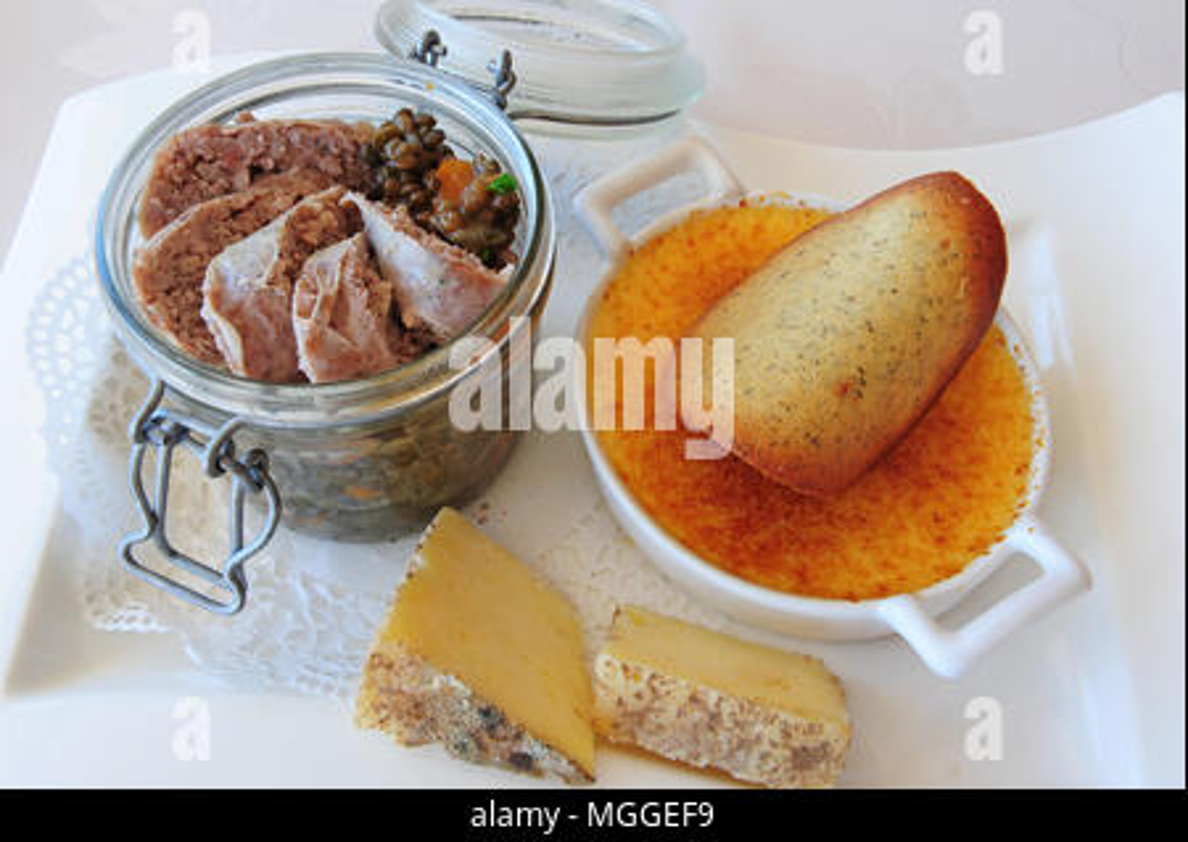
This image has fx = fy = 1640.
grip width for the toasted bread slice at x=859, y=331: 50 mm
the cheese slice at x=481, y=661 depth from viewpoint: 365 mm
the jar metal clasp at x=157, y=505 width, estimated: 35 mm
the cheese slice at x=481, y=661 real width: 53 mm
the glass jar at x=333, y=423 measured width: 97 mm
